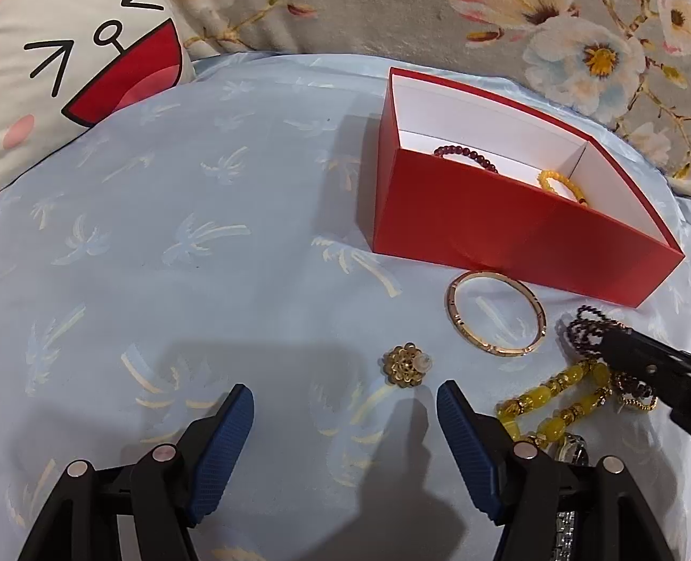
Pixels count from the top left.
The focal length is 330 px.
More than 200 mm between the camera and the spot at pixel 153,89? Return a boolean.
true
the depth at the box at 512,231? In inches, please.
6.1 in
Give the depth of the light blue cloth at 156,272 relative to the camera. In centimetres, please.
15.4 cm
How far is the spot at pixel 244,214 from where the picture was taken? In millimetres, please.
190 mm
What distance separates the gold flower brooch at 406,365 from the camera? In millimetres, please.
134 mm
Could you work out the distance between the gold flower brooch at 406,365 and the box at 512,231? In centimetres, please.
9.1 cm
